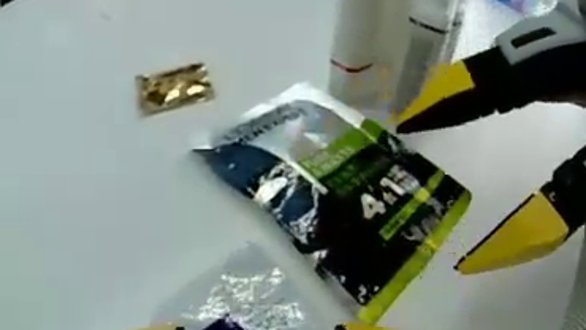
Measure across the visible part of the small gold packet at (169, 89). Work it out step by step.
Actual size ≈ 6.2 cm
Edges: (137, 96), (209, 81)
Apparent size = √((209 − 137)² + (96 − 81)²) = 74 px
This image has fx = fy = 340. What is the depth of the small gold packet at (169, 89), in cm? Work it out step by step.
Distance from the camera = focal length × actual size ÷ apparent size = 340 × 6.2 ÷ 74 = 28.5 cm
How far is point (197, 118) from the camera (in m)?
0.245
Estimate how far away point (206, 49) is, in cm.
31.8
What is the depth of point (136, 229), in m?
0.182
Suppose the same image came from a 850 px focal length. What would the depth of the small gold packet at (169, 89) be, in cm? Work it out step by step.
Distance from the camera = focal length × actual size ÷ apparent size = 850 × 6.2 ÷ 74 = 71.2 cm
